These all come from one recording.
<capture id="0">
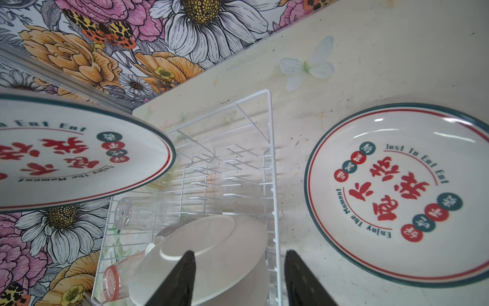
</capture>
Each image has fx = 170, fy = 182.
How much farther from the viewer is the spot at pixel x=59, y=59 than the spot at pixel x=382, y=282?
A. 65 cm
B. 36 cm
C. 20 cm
B
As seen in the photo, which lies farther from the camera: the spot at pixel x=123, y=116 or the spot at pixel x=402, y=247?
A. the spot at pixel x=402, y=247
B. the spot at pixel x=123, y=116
A
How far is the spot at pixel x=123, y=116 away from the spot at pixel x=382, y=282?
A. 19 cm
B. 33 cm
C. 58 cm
B
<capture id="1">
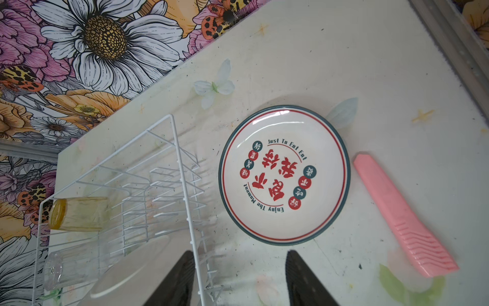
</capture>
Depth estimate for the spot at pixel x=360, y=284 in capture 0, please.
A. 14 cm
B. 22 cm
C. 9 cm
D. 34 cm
B
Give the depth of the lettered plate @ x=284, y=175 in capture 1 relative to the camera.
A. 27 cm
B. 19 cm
A
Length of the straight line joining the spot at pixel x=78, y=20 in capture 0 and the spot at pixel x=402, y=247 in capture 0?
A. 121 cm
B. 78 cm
B
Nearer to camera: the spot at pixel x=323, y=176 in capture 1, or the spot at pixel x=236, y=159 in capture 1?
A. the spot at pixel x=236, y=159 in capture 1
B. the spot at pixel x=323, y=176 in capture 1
B
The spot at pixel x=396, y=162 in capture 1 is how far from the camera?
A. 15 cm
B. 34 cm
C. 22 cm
C
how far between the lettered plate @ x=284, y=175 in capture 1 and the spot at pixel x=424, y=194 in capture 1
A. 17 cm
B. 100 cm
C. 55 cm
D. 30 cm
A
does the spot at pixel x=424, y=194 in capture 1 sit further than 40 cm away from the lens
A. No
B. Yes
A
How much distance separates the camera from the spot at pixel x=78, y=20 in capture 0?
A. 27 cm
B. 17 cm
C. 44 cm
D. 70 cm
C
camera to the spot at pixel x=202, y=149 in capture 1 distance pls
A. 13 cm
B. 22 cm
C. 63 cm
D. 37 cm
D
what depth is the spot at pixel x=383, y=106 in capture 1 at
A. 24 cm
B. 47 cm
A
